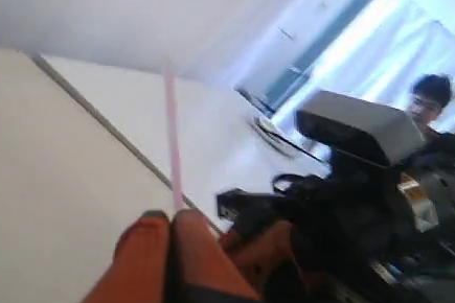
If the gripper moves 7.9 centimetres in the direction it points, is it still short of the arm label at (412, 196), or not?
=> Yep.
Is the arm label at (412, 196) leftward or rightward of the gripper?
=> From what I can see, right.
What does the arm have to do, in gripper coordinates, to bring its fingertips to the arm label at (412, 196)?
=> The gripper should go 14.9 centimetres right, 9.1 centimetres down and 18.0 centimetres forward.
